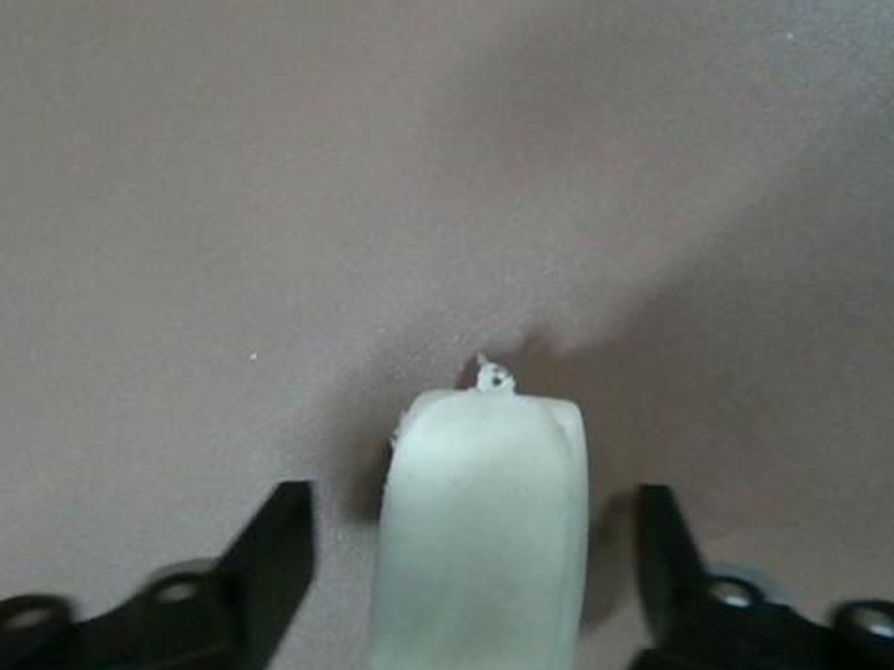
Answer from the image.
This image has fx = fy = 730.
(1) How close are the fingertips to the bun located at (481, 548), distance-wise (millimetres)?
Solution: 45
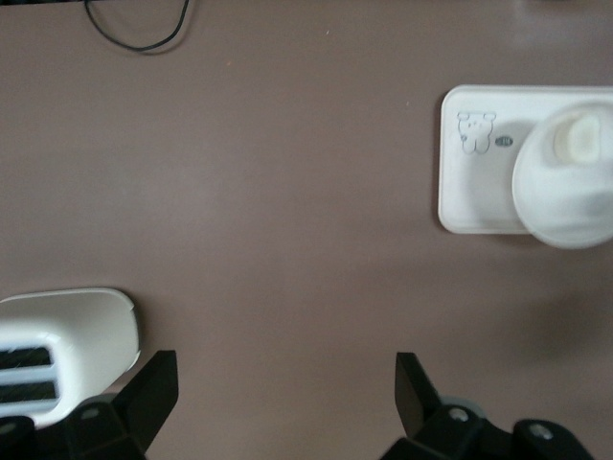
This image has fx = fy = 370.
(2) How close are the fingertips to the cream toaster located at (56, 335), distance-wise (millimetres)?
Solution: 383
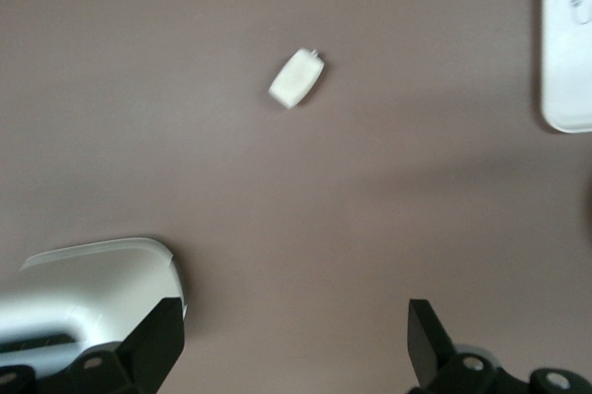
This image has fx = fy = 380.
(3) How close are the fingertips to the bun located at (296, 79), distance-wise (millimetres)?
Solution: 315
